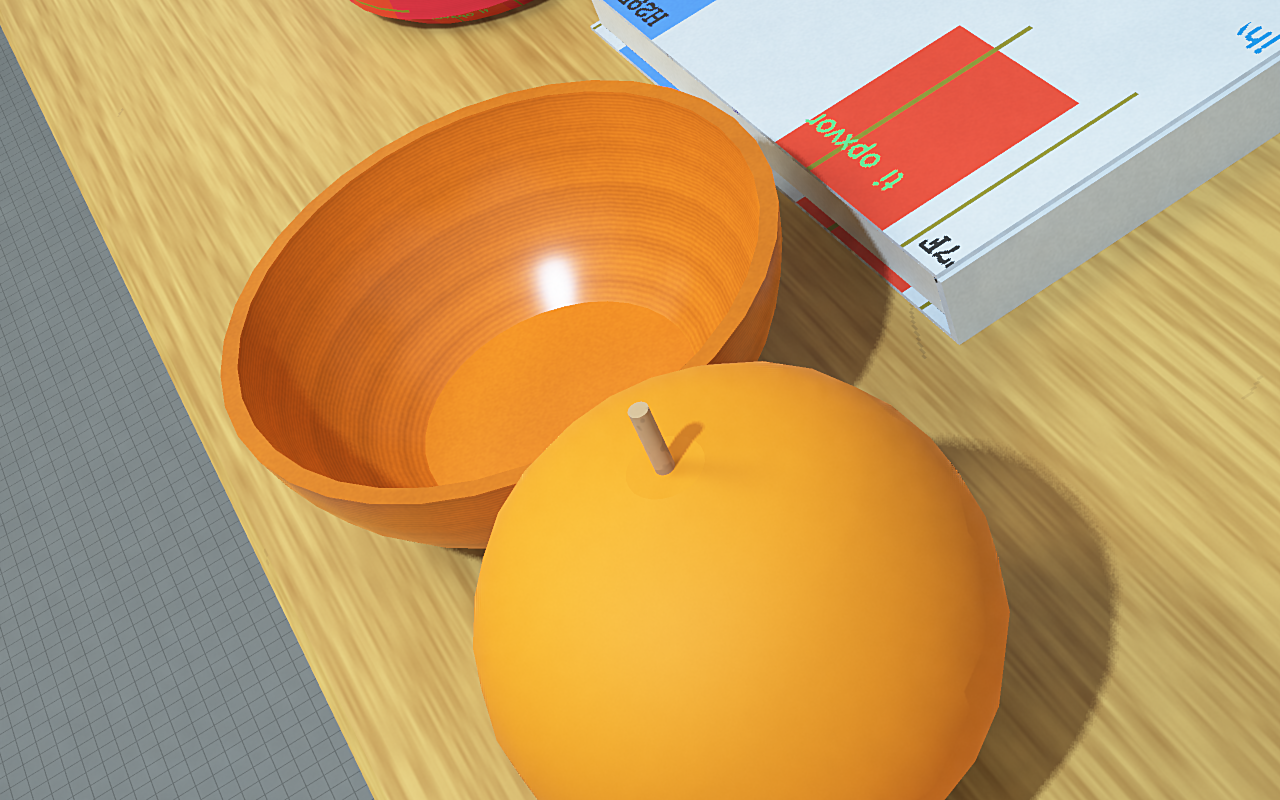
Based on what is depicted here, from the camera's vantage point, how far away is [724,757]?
0.716 ft

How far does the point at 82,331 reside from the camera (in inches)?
78.78

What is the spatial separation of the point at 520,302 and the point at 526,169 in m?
0.024

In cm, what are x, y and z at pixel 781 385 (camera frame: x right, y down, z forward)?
(1.7, -0.2, 23.8)

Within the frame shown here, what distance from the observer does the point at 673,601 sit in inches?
8.62

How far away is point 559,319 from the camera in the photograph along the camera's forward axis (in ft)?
1.130

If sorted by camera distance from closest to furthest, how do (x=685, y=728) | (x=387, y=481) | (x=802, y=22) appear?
(x=685, y=728)
(x=387, y=481)
(x=802, y=22)

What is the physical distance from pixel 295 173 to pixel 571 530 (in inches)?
7.96

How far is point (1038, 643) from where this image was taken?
271 millimetres

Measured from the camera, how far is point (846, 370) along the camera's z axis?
319mm

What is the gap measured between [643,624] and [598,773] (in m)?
0.019

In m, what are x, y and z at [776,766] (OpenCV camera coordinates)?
(0.015, 0.041, 0.218)

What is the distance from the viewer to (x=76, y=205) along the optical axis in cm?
216.9

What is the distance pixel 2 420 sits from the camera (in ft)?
6.368

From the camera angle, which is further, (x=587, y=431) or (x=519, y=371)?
(x=519, y=371)

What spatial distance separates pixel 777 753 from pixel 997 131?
142mm

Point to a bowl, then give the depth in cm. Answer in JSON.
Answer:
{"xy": [497, 297], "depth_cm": 34.8}

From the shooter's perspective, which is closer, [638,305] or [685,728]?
[685,728]
